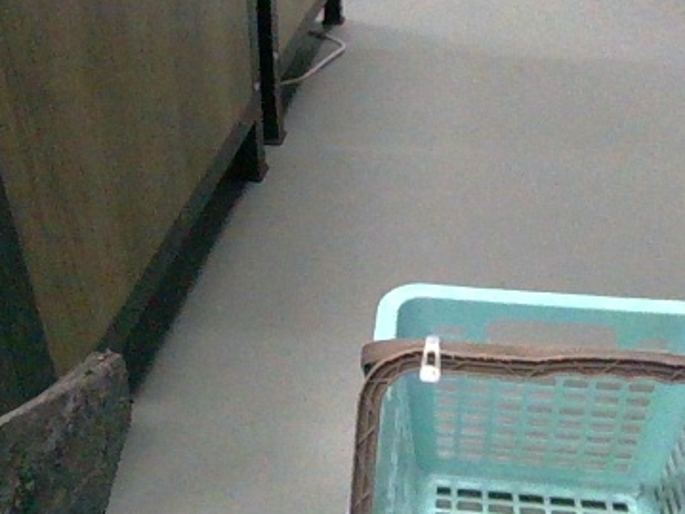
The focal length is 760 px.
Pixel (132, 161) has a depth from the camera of 29 in.
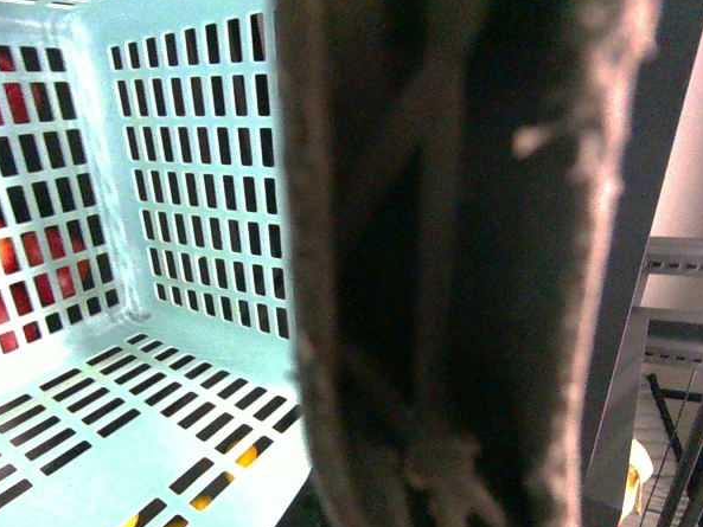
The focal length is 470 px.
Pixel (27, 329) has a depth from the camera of 11 in.
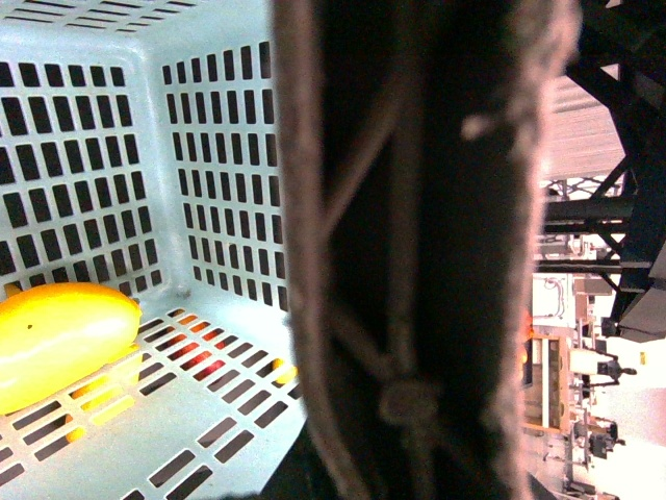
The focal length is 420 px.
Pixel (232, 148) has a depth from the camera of 11 in.
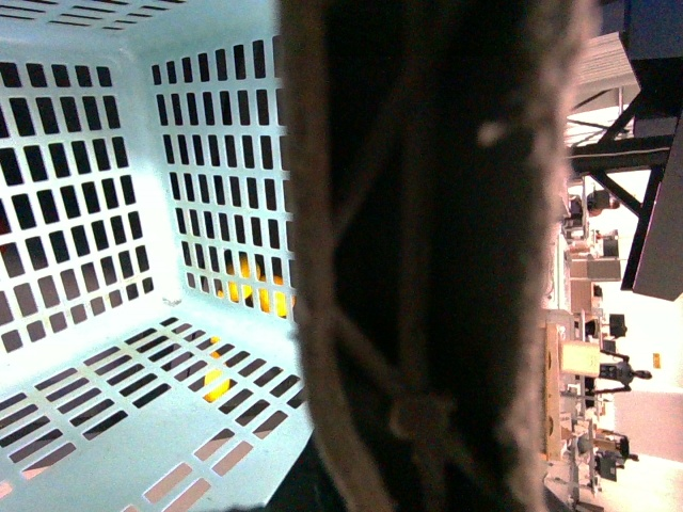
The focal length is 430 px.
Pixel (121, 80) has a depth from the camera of 11 in.
